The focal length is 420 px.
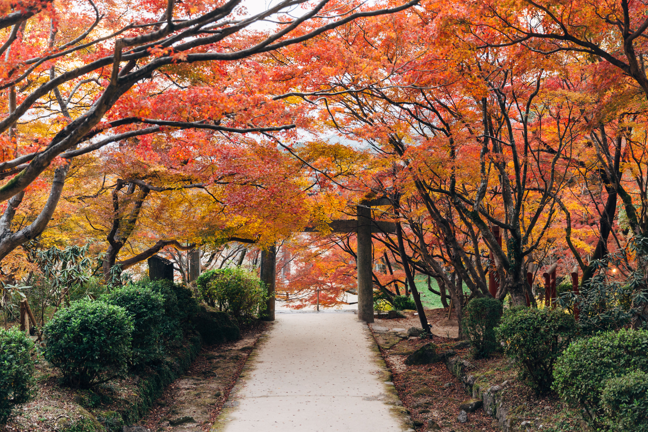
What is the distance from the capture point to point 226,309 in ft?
34.6

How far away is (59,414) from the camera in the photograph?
3.79m

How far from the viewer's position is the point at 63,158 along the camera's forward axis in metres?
3.90

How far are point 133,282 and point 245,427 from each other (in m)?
3.77

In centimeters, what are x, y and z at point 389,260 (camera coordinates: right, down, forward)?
(300, 203, 1937)

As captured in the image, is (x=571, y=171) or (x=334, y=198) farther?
(x=334, y=198)

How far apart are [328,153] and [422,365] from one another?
4.52m

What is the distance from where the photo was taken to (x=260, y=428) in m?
4.63

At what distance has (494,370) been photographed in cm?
574

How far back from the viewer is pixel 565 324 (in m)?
4.51

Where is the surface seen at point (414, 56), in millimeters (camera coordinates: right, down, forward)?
(1331, -2338, 6239)

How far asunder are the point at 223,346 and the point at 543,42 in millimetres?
7759

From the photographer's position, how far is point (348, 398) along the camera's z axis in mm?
5641

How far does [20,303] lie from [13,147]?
14.6 feet

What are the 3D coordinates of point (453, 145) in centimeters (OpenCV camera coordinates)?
(200, -108, 654)

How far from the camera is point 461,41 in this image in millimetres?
5401

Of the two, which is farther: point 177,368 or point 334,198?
point 334,198

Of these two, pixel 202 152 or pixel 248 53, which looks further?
pixel 202 152

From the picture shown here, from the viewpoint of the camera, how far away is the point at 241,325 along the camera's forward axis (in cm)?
1066

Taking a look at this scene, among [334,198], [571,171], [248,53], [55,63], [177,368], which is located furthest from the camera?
[334,198]

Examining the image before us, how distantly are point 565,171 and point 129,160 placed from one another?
7.05 m

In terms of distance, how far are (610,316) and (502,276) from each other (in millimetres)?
2889

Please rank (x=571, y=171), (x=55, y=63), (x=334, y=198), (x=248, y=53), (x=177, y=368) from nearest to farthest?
(x=248, y=53), (x=55, y=63), (x=177, y=368), (x=571, y=171), (x=334, y=198)
